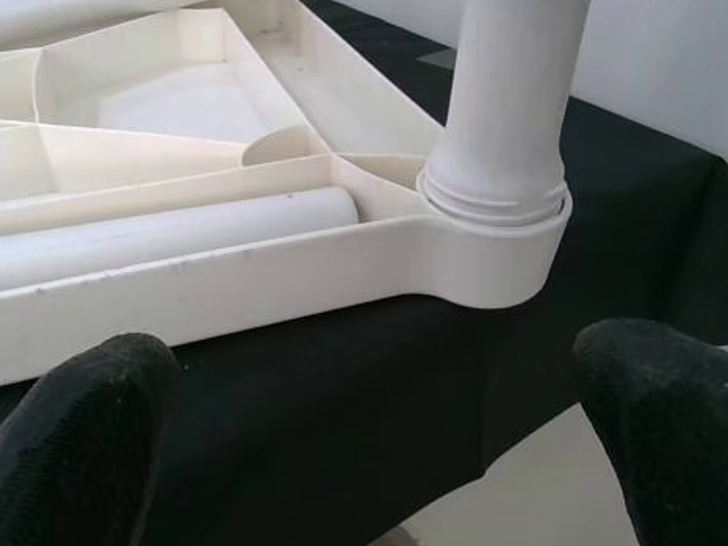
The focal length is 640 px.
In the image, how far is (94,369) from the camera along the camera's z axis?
7.9cm

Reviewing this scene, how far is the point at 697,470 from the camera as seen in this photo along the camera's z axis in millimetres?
74

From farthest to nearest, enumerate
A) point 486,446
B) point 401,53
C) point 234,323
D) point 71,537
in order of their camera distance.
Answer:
1. point 401,53
2. point 486,446
3. point 234,323
4. point 71,537

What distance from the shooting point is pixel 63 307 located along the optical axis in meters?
0.205

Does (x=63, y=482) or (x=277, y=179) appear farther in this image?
(x=277, y=179)

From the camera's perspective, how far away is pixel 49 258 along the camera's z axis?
0.702ft

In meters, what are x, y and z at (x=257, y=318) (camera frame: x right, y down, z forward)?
(-0.039, 0.017, 0.234)

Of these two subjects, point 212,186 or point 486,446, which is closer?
point 212,186

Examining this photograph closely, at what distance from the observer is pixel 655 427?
81 millimetres

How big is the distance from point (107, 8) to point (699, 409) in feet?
1.339

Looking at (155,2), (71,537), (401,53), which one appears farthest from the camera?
(401,53)

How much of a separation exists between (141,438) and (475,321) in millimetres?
202

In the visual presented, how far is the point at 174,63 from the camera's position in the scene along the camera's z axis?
1.303 feet

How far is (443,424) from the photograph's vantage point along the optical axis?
28.3cm

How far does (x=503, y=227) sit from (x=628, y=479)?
13.9 cm

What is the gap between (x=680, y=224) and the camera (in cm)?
37.5

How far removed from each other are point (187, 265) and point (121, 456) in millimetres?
140

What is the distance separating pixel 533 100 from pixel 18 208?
186 millimetres

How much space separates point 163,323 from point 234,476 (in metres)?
0.058

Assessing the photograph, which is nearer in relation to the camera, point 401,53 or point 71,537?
point 71,537

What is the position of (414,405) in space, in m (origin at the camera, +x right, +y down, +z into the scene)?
(0.020, 0.055, 0.263)

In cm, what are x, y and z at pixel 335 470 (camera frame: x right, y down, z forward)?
(-1.1, 7.7, 24.9)

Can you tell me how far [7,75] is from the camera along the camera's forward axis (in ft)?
1.109
